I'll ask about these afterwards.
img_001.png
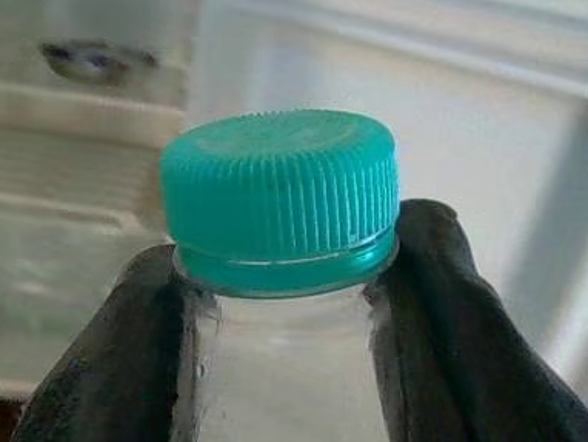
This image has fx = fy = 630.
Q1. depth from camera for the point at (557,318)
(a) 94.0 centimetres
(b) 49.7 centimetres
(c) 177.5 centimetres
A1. b

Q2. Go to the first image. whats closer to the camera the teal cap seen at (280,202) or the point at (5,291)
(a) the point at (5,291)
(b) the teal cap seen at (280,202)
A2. b

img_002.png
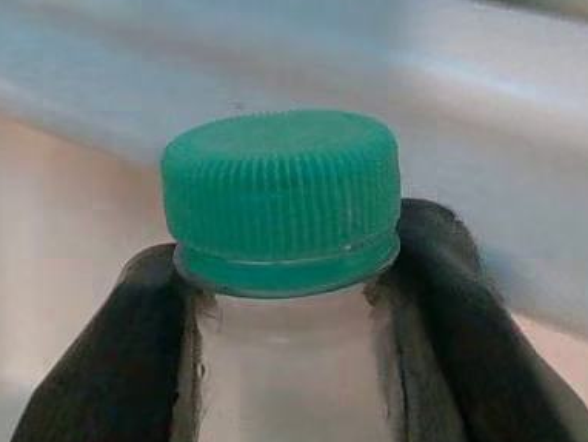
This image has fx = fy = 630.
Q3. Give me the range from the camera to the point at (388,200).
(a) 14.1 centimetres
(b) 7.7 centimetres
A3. b

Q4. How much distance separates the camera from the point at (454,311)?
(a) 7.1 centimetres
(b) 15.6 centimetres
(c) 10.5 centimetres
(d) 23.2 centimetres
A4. a

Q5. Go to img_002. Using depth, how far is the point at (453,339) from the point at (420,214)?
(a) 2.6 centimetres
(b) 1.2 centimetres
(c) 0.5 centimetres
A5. a

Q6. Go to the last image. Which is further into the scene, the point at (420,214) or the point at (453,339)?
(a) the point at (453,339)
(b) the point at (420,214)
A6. b

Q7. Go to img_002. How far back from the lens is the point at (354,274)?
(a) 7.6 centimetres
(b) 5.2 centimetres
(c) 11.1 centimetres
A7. a

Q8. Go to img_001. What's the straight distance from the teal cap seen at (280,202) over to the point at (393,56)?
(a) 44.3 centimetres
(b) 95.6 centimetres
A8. a

